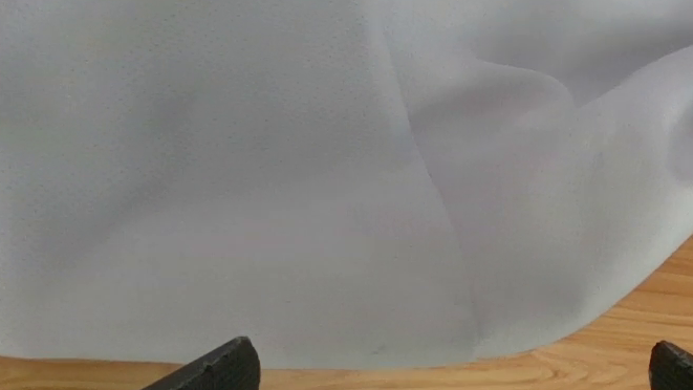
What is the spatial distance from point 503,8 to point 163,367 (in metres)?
0.136

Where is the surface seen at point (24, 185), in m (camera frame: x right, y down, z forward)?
(-0.072, -0.002, 0.168)

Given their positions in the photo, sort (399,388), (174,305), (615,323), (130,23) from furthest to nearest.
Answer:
(615,323)
(399,388)
(174,305)
(130,23)

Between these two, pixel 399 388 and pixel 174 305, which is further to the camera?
pixel 399 388

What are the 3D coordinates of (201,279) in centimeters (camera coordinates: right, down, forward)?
(-3.8, 2.3, 18.8)

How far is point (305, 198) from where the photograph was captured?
0.621 feet

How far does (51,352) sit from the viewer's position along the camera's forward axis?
182mm

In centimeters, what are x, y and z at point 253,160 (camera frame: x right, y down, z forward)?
(-2.3, -0.8, 18.2)

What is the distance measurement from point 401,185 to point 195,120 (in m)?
0.058

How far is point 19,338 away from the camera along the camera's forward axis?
0.179 meters

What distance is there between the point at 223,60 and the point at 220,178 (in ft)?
0.096

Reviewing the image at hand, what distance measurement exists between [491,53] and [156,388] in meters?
0.127

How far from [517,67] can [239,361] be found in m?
0.114

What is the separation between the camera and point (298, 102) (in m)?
0.181

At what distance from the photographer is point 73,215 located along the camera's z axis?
0.570 ft

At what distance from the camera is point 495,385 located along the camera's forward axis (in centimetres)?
23.2

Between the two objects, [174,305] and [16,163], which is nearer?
[16,163]

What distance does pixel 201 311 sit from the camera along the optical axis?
0.627 feet

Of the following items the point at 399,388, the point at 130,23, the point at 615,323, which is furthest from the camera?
the point at 615,323

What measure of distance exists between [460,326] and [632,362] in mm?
92

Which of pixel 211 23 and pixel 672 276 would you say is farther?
pixel 672 276

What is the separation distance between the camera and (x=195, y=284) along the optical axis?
0.188 metres

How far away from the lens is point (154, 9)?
0.541ft
